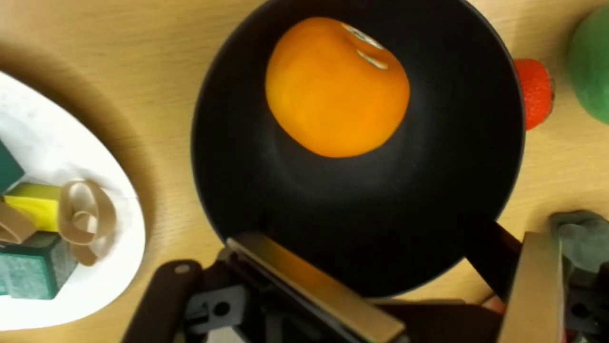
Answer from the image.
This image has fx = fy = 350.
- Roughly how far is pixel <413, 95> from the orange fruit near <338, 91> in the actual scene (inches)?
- Around 3.2 inches.
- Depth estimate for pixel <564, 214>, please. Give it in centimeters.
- Around 30.6 centimeters.
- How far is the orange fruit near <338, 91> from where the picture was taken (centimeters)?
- Around 17.4 centimeters.
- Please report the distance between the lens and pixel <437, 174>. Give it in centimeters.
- Around 23.6 centimeters.
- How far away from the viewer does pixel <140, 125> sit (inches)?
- Around 9.1 inches.
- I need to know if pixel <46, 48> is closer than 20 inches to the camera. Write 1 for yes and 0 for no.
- 1
